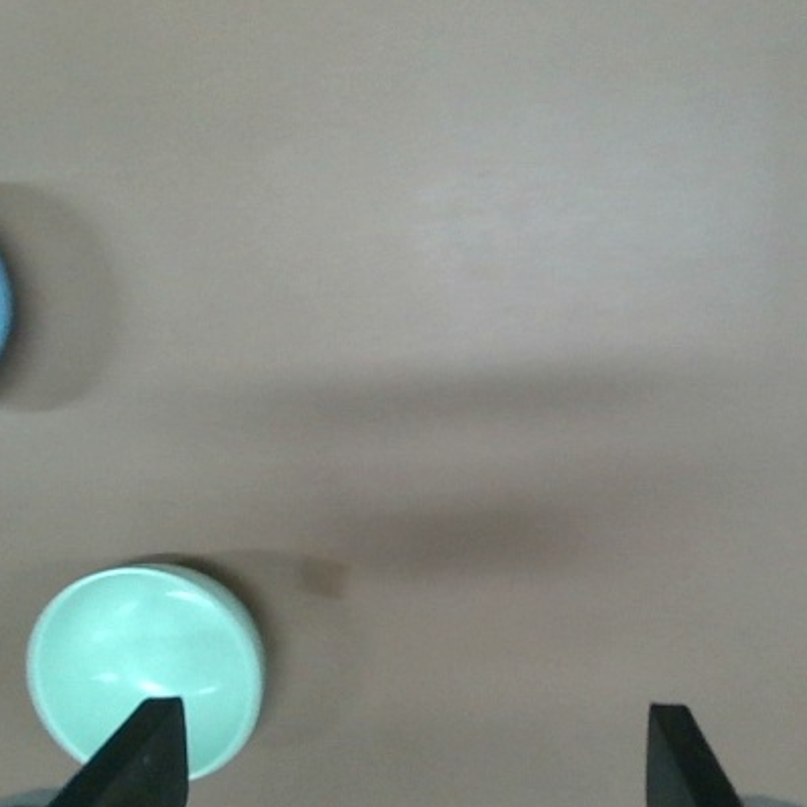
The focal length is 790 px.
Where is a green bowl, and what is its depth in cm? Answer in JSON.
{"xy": [134, 633], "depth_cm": 47.5}
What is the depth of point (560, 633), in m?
0.486
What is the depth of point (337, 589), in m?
0.489
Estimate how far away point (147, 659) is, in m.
0.479
